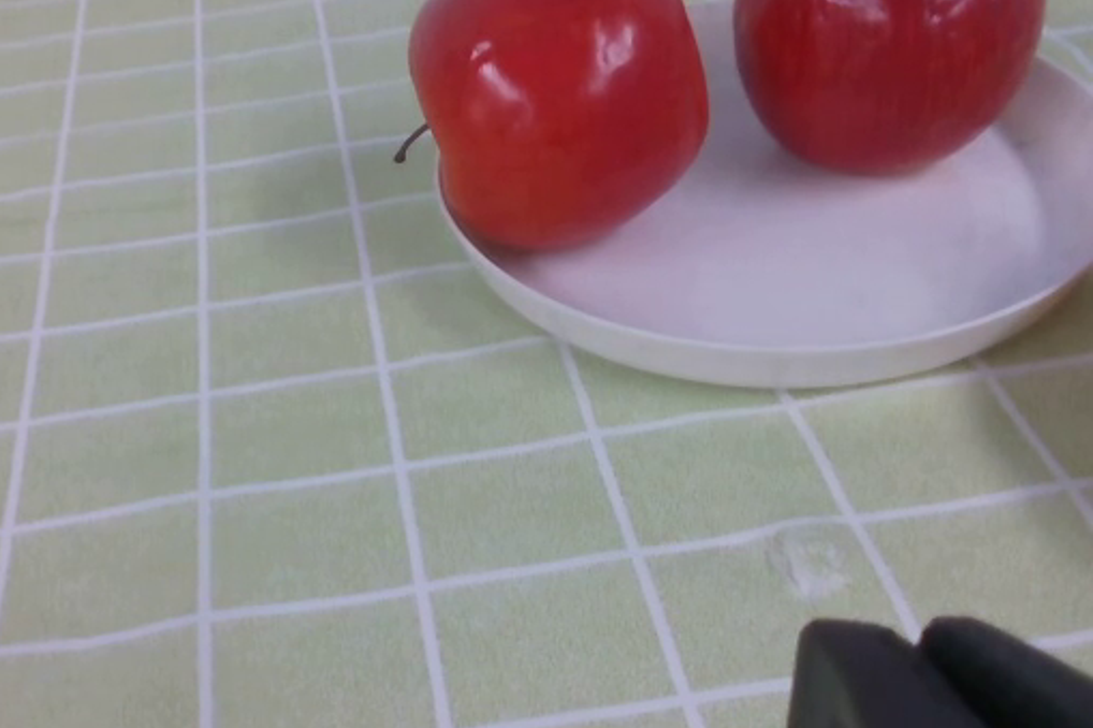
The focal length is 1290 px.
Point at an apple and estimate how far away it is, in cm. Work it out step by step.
Location: (561, 89)
Edge pixels: (427, 127), (698, 50)
Apparent span = √((698 - 427)² + (127 - 50)²) = 282 px
Actual span ≈ 7.0 cm
Distance from the camera = focal length × actual span / apparent span = 1290 × 7.0 / 282 = 32.0 cm
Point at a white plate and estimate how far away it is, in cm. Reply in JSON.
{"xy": [793, 278], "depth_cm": 34.8}
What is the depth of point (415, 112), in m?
0.439
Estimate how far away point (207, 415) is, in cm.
33.7
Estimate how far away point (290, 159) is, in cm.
42.5
